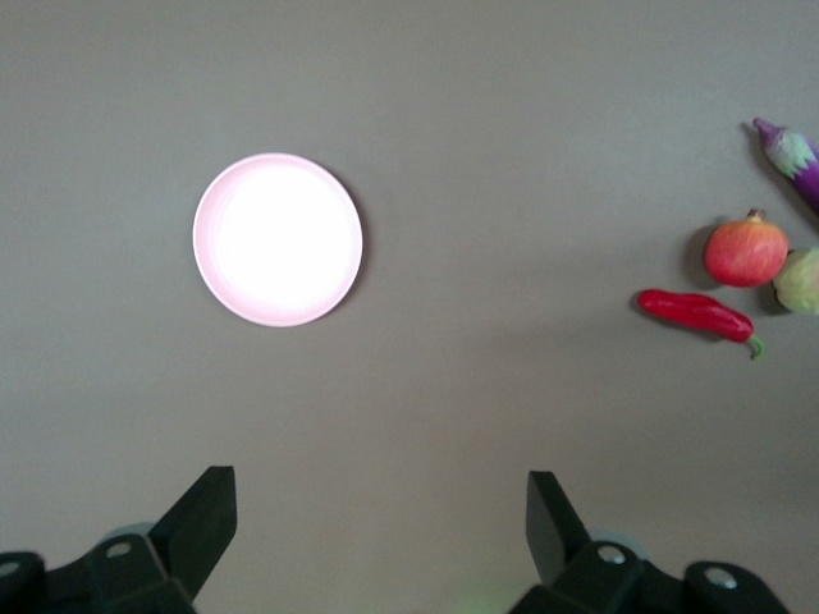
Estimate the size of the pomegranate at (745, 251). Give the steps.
True size ≈ 7.7 cm
Edges: (720, 226), (772, 278)
Apparent size = √((772 - 720)² + (278 - 226)²) = 74 px
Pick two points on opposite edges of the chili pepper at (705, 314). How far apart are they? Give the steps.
True size ≈ 3.9 cm
Edges: (699, 329), (712, 299)
Apparent size = √((712 - 699)² + (329 - 299)²) = 33 px
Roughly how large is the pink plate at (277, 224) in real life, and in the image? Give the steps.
True size ≈ 19.9 cm
Edges: (277, 154), (277, 325)
Apparent size = 325 - 154 = 171 px
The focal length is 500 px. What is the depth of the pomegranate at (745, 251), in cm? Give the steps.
Distance = focal length × true size / apparent size = 500 × 7.7 / 74 = 52.0 cm
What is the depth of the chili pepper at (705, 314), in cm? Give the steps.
Distance = focal length × true size / apparent size = 500 × 3.9 / 33 = 59.1 cm
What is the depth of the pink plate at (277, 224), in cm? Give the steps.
Distance = focal length × true size / apparent size = 500 × 19.9 / 171 = 58.2 cm
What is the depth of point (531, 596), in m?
0.086
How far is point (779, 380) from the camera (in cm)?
62.7
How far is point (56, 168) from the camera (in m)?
0.589
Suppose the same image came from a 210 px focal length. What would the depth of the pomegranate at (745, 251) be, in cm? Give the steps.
Distance = focal length × true size / apparent size = 210 × 7.7 / 74 = 21.9 cm
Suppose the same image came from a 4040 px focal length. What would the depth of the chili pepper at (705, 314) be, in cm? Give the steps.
Distance = focal length × true size / apparent size = 4040 × 3.9 / 33 = 477.5 cm
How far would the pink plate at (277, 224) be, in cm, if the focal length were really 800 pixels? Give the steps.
Distance = focal length × true size / apparent size = 800 × 19.9 / 171 = 93.1 cm
